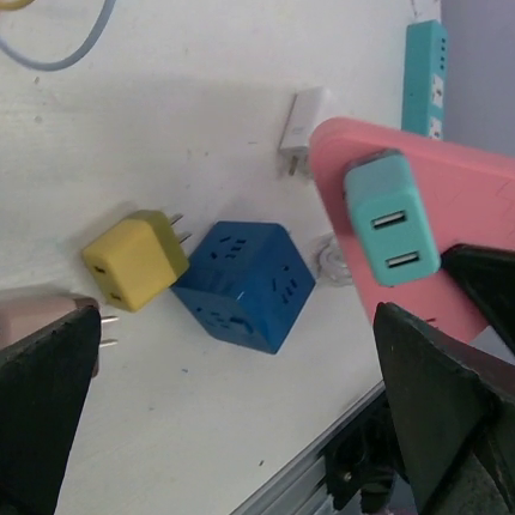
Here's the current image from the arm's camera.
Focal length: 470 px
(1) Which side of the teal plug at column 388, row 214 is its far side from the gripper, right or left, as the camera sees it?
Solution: right
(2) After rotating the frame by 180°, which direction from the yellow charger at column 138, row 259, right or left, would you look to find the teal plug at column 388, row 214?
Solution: left
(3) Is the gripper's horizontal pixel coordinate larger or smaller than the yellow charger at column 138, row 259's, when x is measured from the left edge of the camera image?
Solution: larger
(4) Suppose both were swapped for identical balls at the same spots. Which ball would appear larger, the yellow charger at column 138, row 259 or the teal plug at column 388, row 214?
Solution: the teal plug
